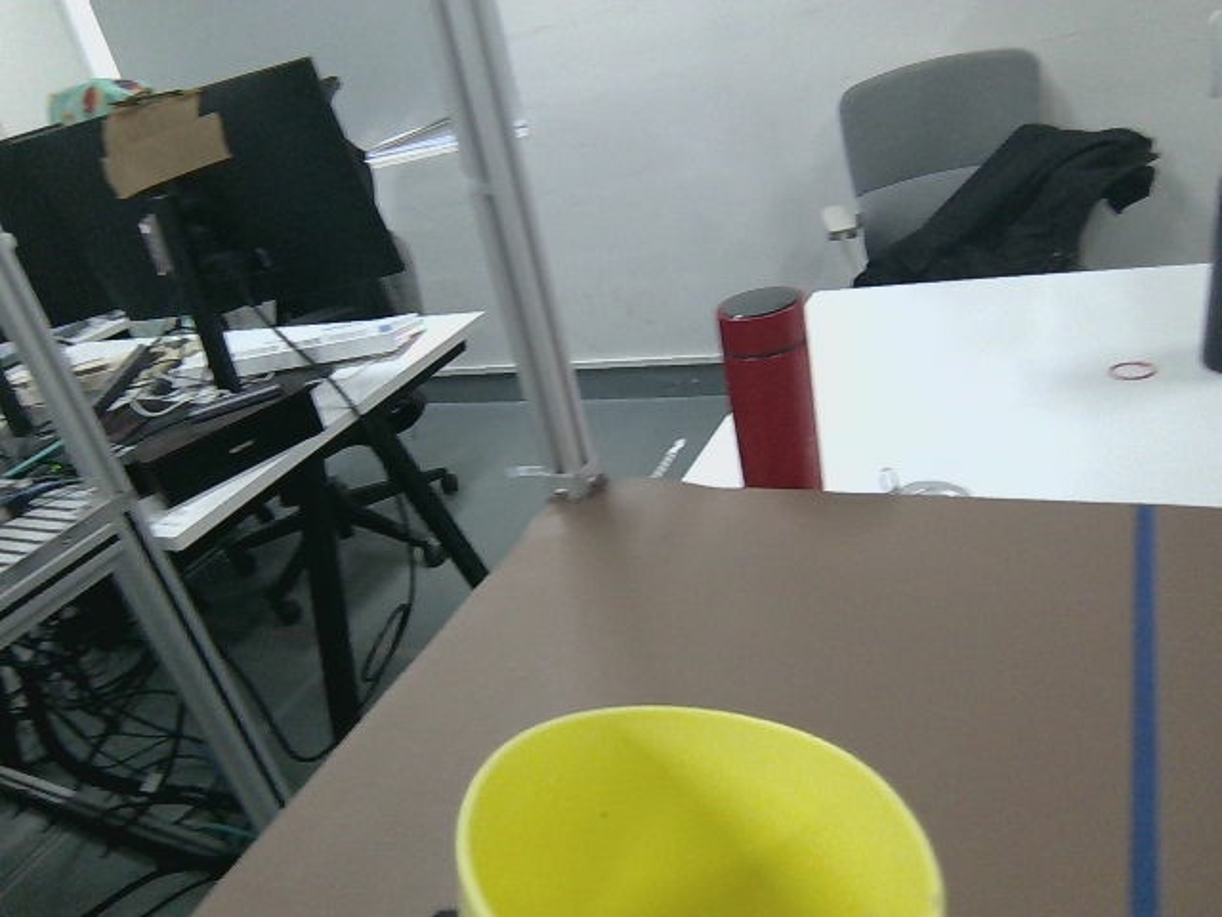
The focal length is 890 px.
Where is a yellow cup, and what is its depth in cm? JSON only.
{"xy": [621, 810], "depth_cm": 20.1}
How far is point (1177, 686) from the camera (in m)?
0.399
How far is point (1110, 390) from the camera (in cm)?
85.8
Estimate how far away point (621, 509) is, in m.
0.647
